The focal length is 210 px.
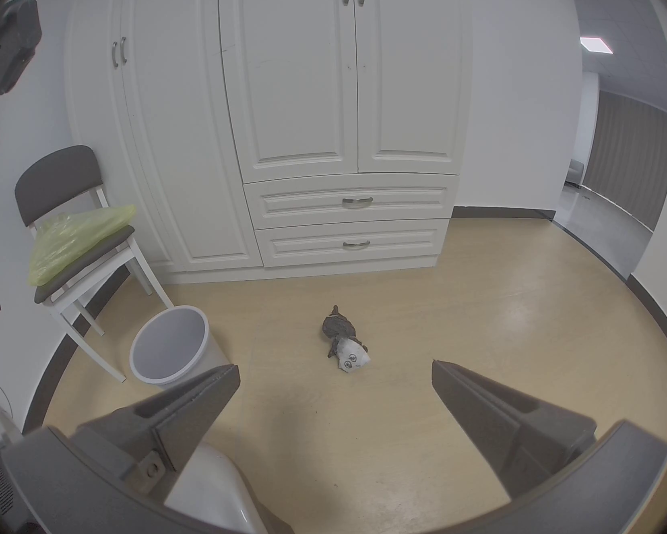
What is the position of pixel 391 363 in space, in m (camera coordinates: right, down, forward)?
(0.181, 0.299, 0.600)

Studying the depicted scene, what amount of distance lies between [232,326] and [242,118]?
721 millimetres

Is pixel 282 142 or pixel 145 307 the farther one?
pixel 145 307

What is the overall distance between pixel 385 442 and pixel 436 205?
80.3cm

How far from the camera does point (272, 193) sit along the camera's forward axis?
2.243 feet

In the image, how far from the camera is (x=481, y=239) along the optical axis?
45.69 inches

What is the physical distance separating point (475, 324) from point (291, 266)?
2.572ft

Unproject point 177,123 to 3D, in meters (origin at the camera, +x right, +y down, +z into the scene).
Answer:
(-0.514, -0.470, 0.492)

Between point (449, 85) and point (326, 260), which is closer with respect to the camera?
point (449, 85)

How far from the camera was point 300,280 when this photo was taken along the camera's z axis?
932mm

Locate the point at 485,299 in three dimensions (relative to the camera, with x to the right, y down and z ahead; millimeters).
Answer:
(654, 142, 775)

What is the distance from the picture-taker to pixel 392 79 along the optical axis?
1.579 feet

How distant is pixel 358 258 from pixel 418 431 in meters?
0.66

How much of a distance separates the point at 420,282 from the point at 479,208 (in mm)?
995

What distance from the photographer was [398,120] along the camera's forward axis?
22.12 inches

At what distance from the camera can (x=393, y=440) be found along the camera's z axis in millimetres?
423

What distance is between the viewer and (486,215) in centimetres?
138.4

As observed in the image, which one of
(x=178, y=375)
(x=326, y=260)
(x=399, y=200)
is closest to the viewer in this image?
(x=178, y=375)

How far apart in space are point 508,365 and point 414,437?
41.0cm

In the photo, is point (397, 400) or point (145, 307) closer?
point (397, 400)

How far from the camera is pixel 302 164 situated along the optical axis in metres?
0.64

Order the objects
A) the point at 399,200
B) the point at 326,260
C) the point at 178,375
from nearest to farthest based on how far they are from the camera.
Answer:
1. the point at 178,375
2. the point at 399,200
3. the point at 326,260

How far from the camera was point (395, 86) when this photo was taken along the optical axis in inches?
19.50
